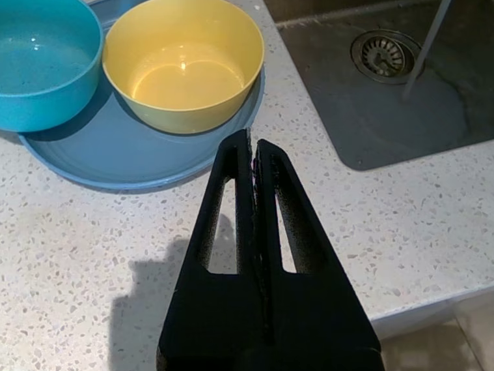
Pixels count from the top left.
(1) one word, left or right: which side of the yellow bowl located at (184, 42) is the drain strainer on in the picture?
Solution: right
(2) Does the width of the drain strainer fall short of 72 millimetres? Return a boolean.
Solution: false
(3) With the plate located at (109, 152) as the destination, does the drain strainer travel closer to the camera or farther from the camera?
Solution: closer
